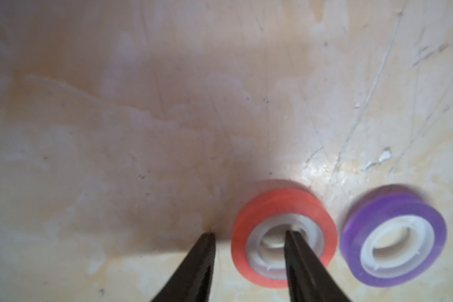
> Exercise: find the lateral displacement from the fingertips to the purple tape roll at pixel 387,266. Use millimetres.
right: 79 mm
> How far to the left or right of where the gripper is pointing is the orange tape roll at pixel 283,209, in millimetres?
right: 16 mm
